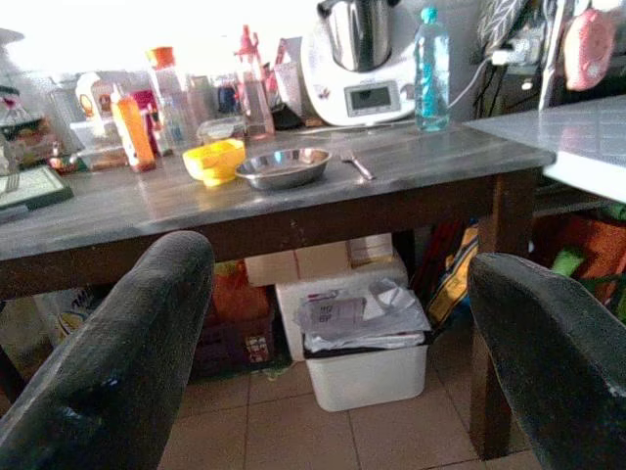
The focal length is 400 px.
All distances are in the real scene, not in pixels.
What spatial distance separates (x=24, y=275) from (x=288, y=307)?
69.8 centimetres

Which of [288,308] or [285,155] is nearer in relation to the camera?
[285,155]

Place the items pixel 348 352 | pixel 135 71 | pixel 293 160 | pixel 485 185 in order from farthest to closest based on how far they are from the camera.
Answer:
pixel 135 71 > pixel 348 352 > pixel 293 160 > pixel 485 185

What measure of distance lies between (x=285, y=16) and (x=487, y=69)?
0.593m

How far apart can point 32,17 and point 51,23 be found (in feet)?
0.144

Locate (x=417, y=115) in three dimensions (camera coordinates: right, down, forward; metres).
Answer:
(0.213, -0.247, 0.846)

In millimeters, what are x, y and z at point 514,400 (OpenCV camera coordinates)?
(42, 36, 83)

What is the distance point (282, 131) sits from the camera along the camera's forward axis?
1085mm

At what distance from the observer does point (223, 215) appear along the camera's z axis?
572 millimetres

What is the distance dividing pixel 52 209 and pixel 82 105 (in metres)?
0.479

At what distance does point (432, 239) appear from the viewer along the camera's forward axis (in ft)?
4.197

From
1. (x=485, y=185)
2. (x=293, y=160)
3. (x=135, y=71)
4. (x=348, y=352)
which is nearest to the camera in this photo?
(x=485, y=185)

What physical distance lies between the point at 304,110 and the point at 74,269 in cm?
76.3

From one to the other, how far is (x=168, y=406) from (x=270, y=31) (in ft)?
3.989

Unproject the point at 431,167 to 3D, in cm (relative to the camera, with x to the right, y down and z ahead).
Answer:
(17.4, -9.6, 60.2)

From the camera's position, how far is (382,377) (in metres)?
1.046

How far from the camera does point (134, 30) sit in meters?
1.091

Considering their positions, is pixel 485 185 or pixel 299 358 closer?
pixel 485 185

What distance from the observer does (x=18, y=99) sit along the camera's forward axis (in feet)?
3.334

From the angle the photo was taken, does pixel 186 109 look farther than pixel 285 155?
Yes

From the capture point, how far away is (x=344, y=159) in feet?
2.331

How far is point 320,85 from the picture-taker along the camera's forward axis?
968 millimetres

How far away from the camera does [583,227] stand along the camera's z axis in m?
1.072
